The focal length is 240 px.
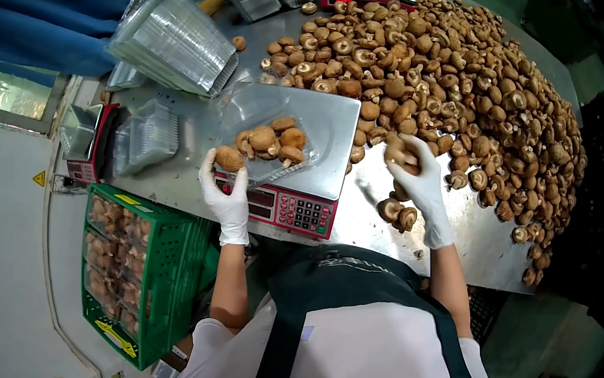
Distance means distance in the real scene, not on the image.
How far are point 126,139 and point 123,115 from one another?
155 millimetres

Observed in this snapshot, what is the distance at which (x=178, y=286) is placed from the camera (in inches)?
27.48

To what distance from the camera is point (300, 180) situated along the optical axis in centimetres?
46.3

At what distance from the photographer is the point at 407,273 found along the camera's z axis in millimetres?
434

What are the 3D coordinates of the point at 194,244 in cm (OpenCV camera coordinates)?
(-37.4, 18.7, 74.2)

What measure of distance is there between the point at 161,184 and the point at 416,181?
0.663 metres

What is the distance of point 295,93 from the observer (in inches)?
19.43

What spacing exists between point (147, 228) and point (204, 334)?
48.7 cm

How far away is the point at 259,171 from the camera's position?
0.470m

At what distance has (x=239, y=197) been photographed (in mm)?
351

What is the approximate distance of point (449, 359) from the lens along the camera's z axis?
0.178 meters

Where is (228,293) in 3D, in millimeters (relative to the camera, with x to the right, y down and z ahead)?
(-126, 178, 364)

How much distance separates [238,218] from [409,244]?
407mm

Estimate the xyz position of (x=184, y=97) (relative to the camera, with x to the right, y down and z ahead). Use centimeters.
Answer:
(-37.0, -30.1, 65.3)

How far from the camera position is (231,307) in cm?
36.1

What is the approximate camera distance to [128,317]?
59.6 cm

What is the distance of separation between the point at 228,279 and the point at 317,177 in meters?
0.252

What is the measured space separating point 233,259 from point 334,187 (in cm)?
22.8
